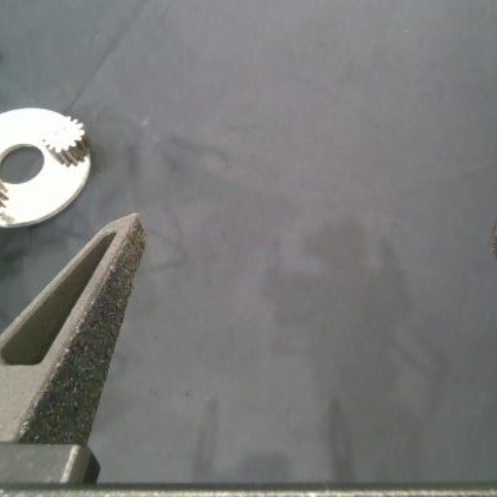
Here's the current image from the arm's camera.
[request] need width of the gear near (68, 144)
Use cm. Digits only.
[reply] 4.0
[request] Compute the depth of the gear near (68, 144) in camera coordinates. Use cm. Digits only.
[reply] 44.8
